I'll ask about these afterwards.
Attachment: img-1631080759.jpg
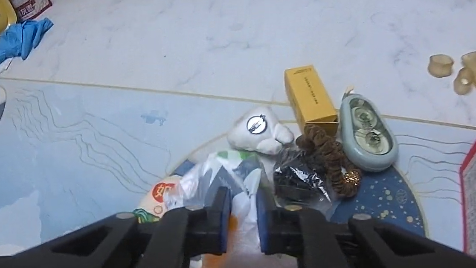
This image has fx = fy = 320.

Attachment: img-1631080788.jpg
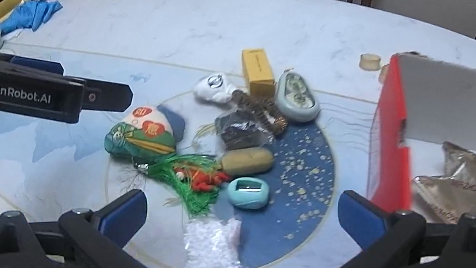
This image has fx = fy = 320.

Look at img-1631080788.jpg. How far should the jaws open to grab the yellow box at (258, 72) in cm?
about 3.6 centimeters

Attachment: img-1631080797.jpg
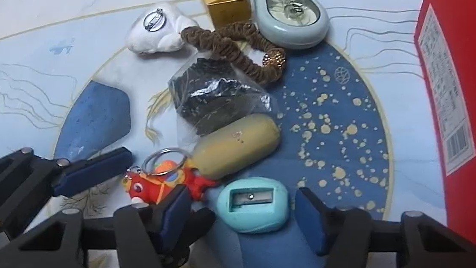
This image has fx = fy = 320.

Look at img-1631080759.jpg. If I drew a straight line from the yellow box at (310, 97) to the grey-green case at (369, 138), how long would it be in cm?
about 6.6 centimeters

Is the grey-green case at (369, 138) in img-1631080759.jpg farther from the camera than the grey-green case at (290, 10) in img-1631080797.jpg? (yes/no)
yes

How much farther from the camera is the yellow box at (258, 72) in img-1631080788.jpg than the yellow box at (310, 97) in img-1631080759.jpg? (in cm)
10.3 centimeters

